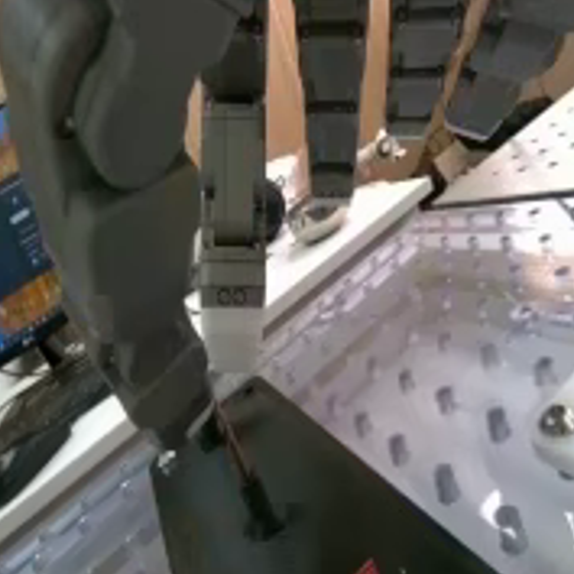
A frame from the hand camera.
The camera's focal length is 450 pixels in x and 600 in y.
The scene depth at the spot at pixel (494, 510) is 119 millimetres.
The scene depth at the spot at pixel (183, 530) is 171 millimetres.
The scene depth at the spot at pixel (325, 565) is 122 millimetres.
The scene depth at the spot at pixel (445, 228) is 302 millimetres.
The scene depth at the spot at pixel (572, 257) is 195 millimetres.
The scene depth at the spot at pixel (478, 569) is 99 millimetres.
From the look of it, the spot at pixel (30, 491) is 510 millimetres from the camera.
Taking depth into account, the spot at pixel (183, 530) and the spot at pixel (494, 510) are 113 millimetres apart.
